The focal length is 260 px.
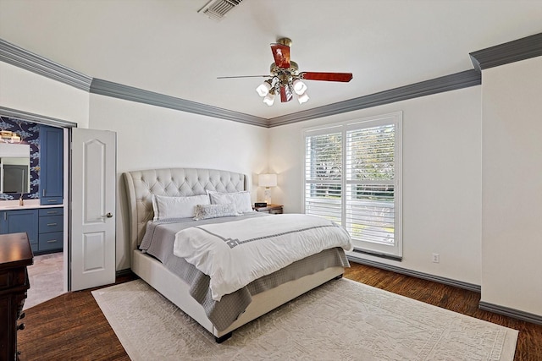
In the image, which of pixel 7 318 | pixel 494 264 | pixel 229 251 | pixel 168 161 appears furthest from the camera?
pixel 168 161

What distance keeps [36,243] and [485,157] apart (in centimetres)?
700

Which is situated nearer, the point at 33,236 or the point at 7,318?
the point at 7,318

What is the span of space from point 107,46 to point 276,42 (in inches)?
69.4

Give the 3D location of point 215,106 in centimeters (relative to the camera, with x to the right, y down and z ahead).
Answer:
(-104, -140, 495)

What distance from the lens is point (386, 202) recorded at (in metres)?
4.14

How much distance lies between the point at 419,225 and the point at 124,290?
163 inches

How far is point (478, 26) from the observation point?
2.39m

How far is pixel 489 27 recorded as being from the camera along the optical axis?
2.40 metres

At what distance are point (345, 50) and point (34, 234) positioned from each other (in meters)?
5.89

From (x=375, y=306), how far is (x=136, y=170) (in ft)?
12.5

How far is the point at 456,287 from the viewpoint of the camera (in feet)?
11.6

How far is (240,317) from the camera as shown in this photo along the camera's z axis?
2.44 m

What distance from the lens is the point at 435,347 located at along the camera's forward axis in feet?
7.49

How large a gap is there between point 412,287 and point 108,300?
3832mm

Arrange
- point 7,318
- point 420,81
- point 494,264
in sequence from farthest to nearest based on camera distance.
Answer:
1. point 420,81
2. point 494,264
3. point 7,318

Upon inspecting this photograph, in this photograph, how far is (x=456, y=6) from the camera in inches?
83.2

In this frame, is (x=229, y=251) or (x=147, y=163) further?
(x=147, y=163)

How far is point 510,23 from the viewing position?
7.69 ft

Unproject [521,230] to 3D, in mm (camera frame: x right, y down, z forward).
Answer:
(2578, 515, 2715)

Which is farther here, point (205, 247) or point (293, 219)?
point (293, 219)

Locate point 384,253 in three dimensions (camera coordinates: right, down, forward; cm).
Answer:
(181, 115, 418)

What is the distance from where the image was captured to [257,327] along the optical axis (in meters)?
2.57
